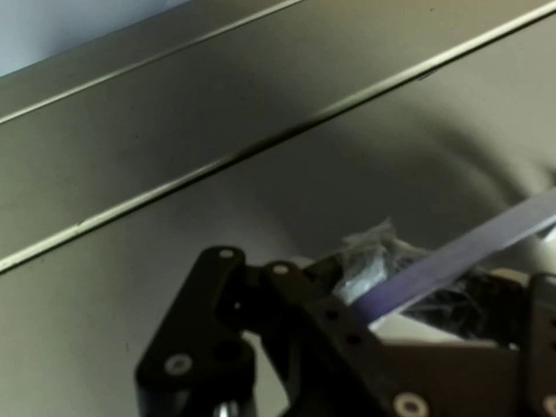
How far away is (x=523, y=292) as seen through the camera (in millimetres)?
111

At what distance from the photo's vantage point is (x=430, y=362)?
0.084 m

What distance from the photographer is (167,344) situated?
9.2 cm

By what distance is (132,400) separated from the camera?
7.8cm

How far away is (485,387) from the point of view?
0.080 metres

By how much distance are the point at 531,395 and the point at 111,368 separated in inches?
5.05

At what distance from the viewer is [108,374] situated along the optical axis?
0.146 metres

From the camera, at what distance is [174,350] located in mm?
90

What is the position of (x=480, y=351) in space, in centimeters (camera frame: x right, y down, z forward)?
(4.2, 2.9, 8.6)

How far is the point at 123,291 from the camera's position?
0.161 metres

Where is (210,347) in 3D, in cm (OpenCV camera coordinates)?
(-1.4, 3.0, 9.1)

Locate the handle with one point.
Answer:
[471, 255]
